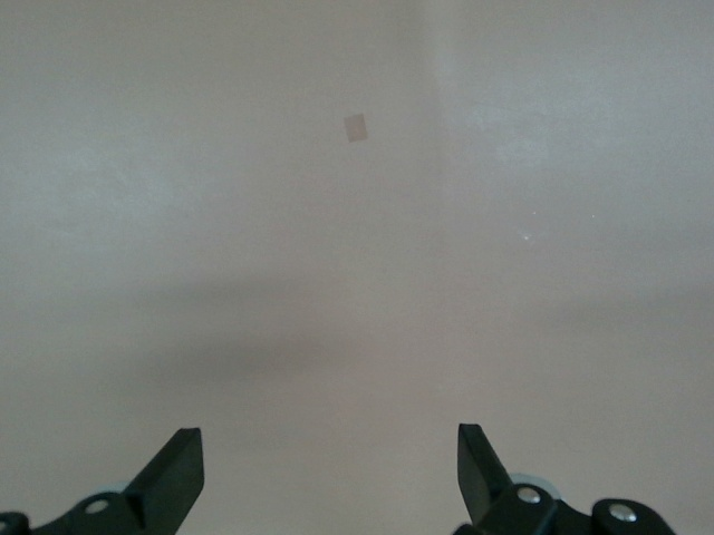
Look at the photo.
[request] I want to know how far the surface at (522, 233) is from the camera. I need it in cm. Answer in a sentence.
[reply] The camera sees the surface at (522, 233) at a depth of 52.6 cm.
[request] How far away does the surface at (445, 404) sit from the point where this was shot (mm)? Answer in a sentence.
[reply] In this image, the depth of the surface at (445, 404) is roughly 567 mm.
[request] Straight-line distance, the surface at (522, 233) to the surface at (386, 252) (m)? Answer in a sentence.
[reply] distance from the surface at (522, 233) to the surface at (386, 252) is roughly 0.167 m
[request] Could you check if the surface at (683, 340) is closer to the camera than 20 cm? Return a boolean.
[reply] false
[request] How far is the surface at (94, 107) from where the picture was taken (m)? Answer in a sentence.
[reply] The z-distance from the camera to the surface at (94, 107) is 0.517 m.
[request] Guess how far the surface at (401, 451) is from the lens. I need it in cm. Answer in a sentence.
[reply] From where the picture was taken, the surface at (401, 451) is about 58.1 cm away.
